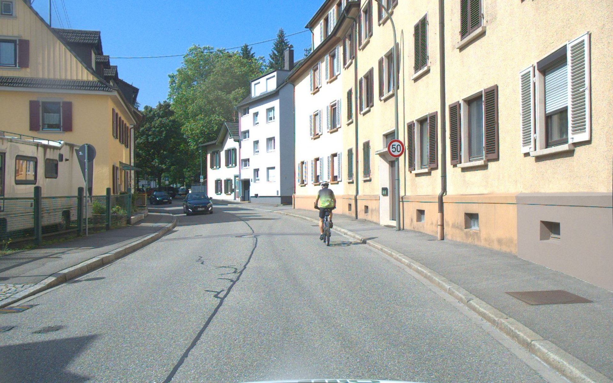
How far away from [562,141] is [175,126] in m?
72.9

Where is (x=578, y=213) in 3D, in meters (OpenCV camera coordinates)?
(4.09, 0.37, 7.90)

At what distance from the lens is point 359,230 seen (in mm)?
18428

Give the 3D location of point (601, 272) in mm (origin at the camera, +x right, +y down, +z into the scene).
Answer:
(4104, 1127, 7288)

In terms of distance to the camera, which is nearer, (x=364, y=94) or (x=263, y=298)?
(x=263, y=298)

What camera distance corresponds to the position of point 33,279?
376 inches

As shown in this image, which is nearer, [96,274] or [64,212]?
[96,274]

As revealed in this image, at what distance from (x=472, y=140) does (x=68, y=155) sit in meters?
14.2

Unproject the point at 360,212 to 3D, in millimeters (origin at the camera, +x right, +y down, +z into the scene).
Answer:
(2275, 1066, 23978)

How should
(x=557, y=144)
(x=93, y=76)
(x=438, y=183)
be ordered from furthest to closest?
(x=93, y=76) → (x=438, y=183) → (x=557, y=144)

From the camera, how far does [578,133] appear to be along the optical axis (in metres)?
7.90

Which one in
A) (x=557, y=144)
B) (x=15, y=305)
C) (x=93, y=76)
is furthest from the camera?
(x=93, y=76)

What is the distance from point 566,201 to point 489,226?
332 centimetres

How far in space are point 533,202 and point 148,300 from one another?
6891 mm

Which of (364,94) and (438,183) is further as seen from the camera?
(364,94)

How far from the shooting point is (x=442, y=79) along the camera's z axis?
548 inches

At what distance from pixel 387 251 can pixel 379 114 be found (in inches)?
368

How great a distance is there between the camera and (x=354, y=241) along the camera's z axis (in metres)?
16.0

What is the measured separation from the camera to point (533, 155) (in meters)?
9.44

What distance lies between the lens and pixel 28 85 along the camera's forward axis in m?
23.1

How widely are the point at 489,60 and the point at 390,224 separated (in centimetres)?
941

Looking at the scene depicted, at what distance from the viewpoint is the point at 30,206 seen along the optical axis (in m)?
16.0

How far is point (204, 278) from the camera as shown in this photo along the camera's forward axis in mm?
9153
